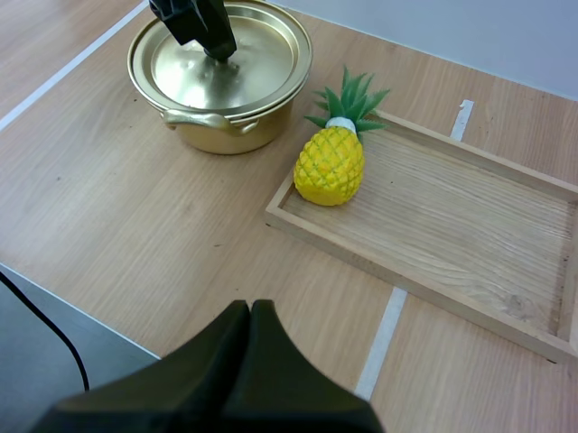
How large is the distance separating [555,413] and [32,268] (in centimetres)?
43.4

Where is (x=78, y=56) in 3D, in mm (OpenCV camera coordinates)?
(-263, -202, 428)

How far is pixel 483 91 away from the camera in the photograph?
41.1cm

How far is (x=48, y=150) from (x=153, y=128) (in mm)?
109

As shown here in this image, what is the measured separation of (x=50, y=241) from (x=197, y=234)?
5.22 inches

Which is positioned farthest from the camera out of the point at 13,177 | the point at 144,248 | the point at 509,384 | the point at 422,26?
the point at 422,26

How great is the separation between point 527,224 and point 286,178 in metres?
0.23

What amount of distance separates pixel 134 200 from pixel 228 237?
0.10 meters

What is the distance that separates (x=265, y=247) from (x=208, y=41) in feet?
0.61

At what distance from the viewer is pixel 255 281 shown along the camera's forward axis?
0.30m

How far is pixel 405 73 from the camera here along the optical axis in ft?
1.39

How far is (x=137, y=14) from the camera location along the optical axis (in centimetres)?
46.9

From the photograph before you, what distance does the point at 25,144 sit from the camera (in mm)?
363

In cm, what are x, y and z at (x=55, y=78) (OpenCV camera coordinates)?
(-27.9, -16.8, 41.0)

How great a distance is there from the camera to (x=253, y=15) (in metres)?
0.36

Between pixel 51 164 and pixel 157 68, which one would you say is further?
pixel 51 164

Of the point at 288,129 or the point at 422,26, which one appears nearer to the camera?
the point at 288,129

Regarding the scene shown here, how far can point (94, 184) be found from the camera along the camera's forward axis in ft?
1.12

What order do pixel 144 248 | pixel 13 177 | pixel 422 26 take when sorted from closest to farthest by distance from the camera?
pixel 144 248 < pixel 13 177 < pixel 422 26

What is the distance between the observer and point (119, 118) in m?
0.38

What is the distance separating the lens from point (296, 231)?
12.05 inches

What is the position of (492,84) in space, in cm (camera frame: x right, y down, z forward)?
(24.2, -16.3, 41.6)

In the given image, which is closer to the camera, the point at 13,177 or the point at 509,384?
the point at 509,384
